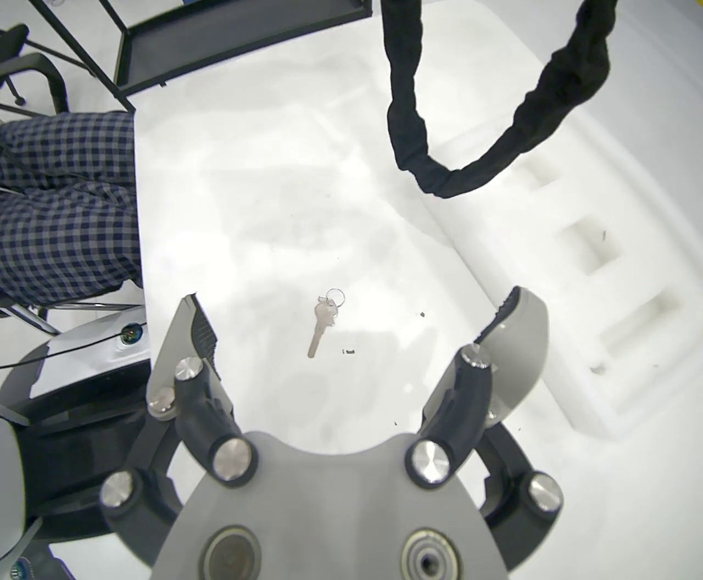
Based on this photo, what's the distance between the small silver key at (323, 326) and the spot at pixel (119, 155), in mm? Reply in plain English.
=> Close to 516 millimeters.
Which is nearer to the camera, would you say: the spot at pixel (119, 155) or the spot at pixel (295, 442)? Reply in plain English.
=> Should be the spot at pixel (295, 442).
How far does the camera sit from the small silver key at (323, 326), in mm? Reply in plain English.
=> 272 millimeters, roughly.
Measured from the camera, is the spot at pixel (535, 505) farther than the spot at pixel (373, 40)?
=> nope
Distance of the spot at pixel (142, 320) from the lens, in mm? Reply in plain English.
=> It's 555 millimeters away.
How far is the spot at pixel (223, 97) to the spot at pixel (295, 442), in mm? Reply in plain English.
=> Roughly 472 millimeters in a straight line.
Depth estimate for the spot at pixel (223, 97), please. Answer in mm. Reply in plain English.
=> Close to 386 millimeters.
